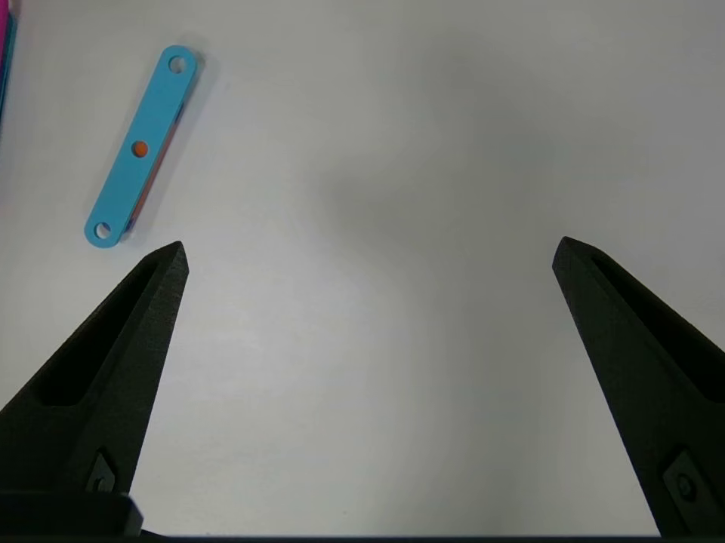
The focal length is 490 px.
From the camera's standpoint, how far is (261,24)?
0.273 meters

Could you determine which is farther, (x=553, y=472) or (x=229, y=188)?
(x=553, y=472)

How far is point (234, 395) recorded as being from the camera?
0.291 meters

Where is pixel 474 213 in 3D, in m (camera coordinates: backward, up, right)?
(-0.289, 0.033, 0.064)

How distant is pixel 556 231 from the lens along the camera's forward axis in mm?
292

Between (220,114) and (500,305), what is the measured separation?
196mm

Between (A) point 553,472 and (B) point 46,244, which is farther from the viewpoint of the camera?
(A) point 553,472

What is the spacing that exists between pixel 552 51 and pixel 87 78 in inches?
10.38

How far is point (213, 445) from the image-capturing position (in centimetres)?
29.4

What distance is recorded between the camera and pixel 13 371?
284mm

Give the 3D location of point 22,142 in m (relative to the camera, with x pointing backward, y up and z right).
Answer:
(-0.272, 0.075, -0.197)

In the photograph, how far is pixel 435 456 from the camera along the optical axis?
0.300 m

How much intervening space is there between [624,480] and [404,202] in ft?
0.711

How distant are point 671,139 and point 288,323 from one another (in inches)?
9.63

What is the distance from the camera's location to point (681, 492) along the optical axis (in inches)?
3.24

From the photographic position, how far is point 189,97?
0.901 ft

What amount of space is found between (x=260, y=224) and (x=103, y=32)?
0.139m

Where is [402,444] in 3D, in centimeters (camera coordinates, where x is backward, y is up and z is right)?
(-29.8, -10.5, 2.4)

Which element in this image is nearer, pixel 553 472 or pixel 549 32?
pixel 549 32

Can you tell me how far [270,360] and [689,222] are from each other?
258 millimetres

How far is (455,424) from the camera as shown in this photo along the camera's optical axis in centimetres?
29.9
